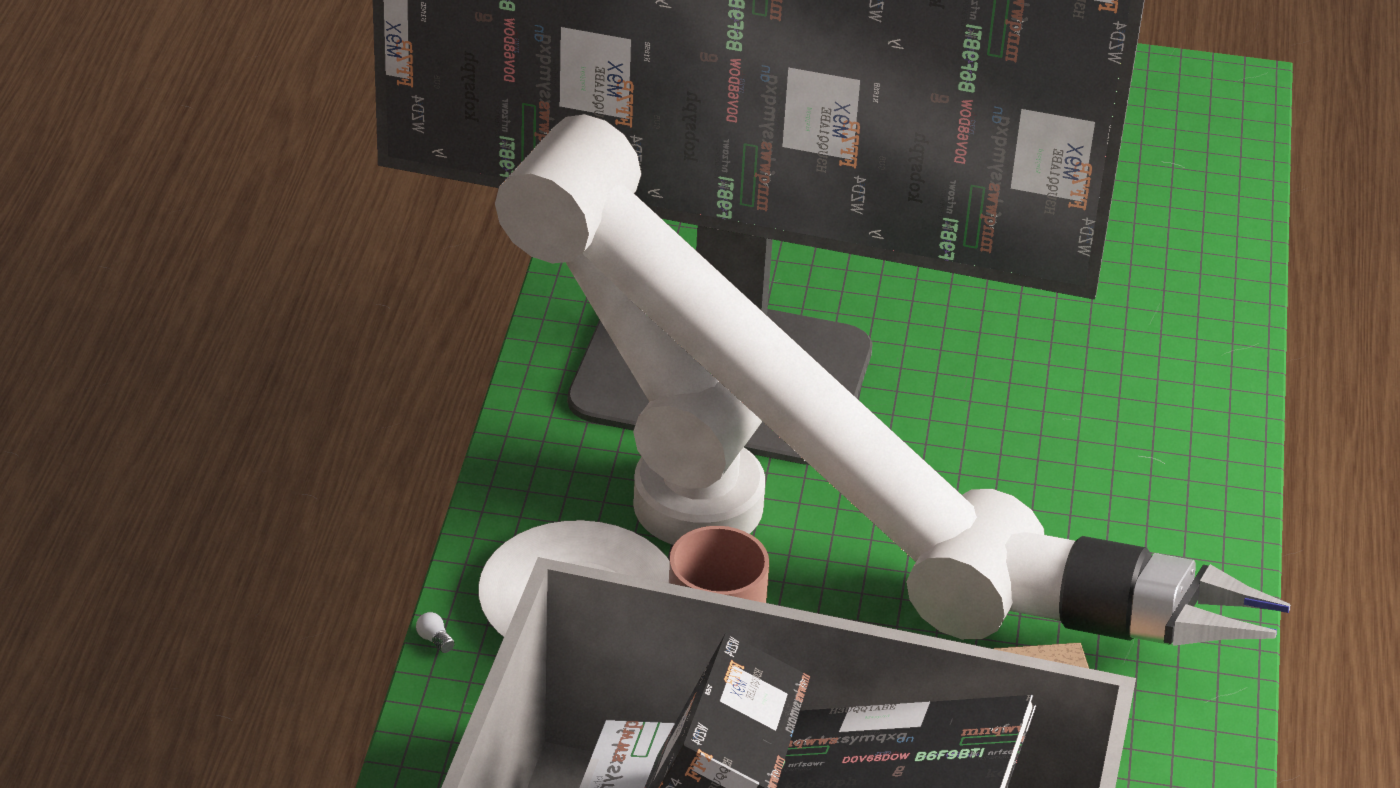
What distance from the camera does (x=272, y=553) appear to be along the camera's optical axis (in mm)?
3447

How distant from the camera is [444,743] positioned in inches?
83.62

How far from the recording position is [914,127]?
223.2cm

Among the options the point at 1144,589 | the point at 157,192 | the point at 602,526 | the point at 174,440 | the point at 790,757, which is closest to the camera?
the point at 790,757

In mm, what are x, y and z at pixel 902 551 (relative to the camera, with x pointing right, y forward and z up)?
(152, 2291, -118)

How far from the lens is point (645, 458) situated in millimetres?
2252

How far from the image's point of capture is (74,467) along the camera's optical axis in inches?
139.42

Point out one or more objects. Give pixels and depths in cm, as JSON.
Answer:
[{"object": "bulb", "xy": [434, 631], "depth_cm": 218.5}]

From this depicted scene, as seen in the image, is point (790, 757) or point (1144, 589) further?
point (1144, 589)

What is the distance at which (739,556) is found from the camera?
7.061 ft

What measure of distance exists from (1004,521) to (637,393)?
358mm

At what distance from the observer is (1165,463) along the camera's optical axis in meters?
2.380

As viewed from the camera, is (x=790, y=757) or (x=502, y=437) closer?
(x=790, y=757)

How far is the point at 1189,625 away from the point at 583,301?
0.637 meters

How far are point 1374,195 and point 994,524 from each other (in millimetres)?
2033

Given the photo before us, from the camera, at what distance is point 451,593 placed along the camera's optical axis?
7.338 ft

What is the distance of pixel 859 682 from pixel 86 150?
2251 mm

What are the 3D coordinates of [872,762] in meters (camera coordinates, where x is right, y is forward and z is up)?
(0.110, 1.940, -0.234)
